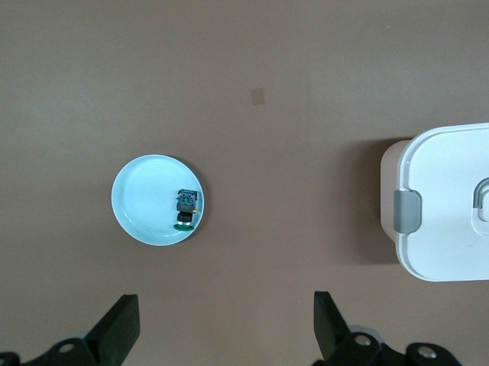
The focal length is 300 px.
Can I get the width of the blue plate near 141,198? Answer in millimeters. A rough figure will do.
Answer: 183
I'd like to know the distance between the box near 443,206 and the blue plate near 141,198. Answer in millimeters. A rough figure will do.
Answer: 527
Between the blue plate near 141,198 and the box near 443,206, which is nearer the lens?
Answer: box
